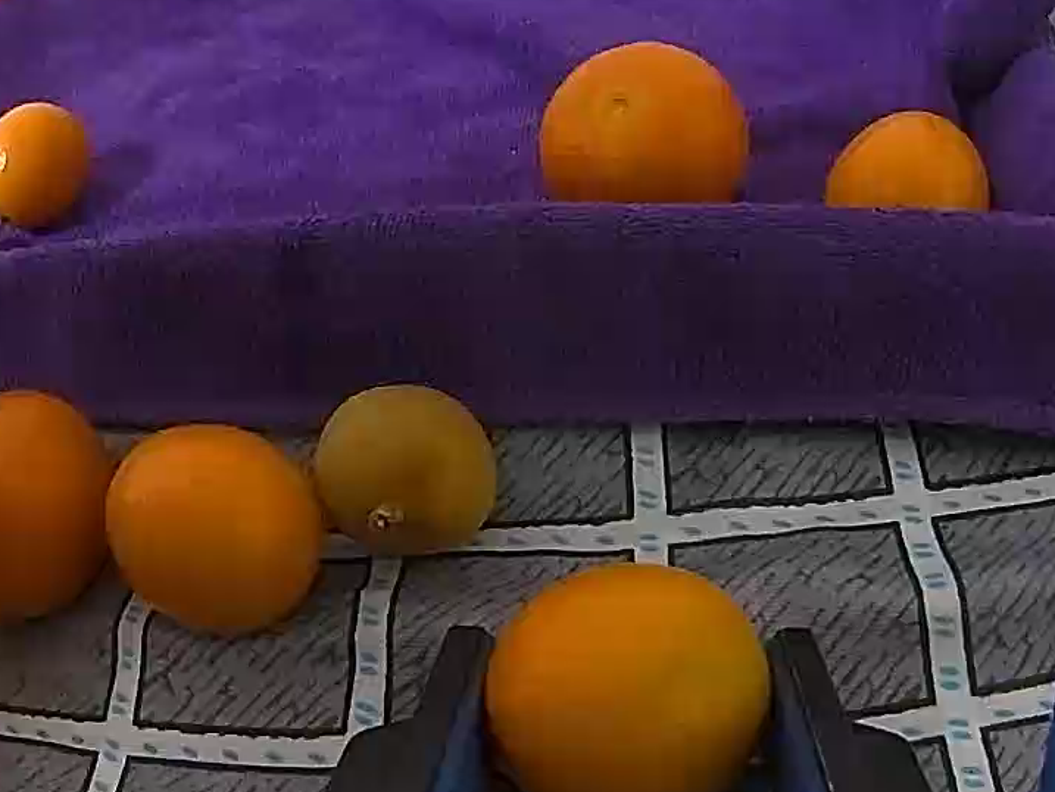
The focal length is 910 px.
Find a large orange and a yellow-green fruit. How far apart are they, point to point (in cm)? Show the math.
Large orange: at (5, 496), depth: about 11.8 cm
Yellow-green fruit: at (405, 470), depth: about 12.9 cm
Gap in the image plane: about 6.6 cm
Depth gap = 12.9 - 11.8 = 1.1 cm
Straight-line distance = sqrt(gap in the image plane^2 + depth gap^2) = sqrt(6.6^2 + 1.1^2) = 6.7 cm
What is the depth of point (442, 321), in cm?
13.9
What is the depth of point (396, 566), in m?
0.138
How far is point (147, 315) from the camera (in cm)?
14.0
